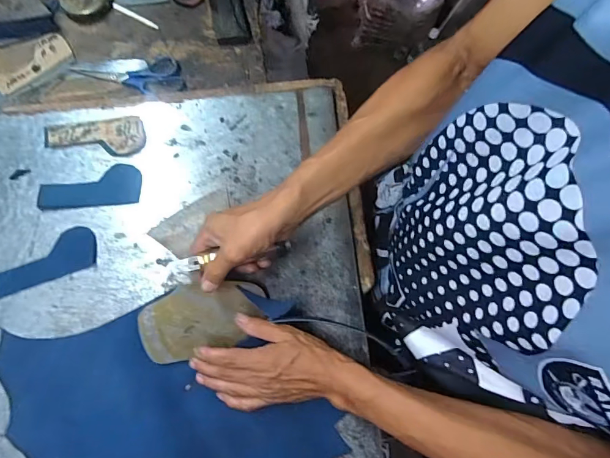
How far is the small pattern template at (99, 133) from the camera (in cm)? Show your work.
Opposite edges: (44, 136), (146, 136)
True size ≈ 14.3 cm
Apparent size = 146 − 44 = 102 px
Focal length ≈ 390 px
Distance = focal length × true size / apparent size = 390 × 14.3 / 102 = 54.7 cm
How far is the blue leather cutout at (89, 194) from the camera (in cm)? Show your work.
Opposite edges: (38, 192), (142, 182)
True size ≈ 14.2 cm
Apparent size = √((142 − 38)² + (192 − 182)²) = 104 px
Distance = focal length × true size / apparent size = 390 × 14.2 / 104 = 53.2 cm
